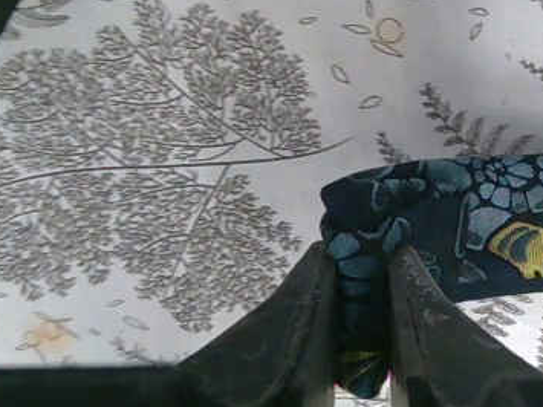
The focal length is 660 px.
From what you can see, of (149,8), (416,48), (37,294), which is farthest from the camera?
(37,294)

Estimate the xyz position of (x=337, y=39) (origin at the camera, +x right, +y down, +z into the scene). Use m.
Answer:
(0.020, -0.048, 0.190)

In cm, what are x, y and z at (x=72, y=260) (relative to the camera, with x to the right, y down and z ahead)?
(-6.6, 1.9, 23.7)

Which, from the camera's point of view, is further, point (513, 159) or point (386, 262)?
point (513, 159)

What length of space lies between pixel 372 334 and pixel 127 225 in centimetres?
11.8

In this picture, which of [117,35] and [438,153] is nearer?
[438,153]

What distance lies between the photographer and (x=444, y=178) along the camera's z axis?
0.16 meters

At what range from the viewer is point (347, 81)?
19.3 cm

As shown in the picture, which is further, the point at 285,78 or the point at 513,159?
the point at 285,78

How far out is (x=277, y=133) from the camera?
0.20 meters

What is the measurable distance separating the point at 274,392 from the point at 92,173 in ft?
0.56

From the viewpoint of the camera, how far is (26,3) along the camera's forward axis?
21.8cm

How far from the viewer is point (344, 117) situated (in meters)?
0.20

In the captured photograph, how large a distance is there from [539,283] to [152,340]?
0.13 m

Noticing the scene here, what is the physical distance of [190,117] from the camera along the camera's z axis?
0.21 metres

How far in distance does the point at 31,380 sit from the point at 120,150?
0.19 m

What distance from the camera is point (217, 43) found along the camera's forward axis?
0.20 m

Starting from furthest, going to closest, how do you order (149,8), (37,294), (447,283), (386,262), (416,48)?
(37,294) → (149,8) → (416,48) → (447,283) → (386,262)

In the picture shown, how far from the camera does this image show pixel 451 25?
0.18 metres

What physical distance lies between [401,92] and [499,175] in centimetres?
4.1

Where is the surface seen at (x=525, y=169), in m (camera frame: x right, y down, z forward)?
(0.066, -0.009, 0.162)

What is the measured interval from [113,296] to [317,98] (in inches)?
3.91

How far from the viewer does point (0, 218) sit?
24.1 centimetres
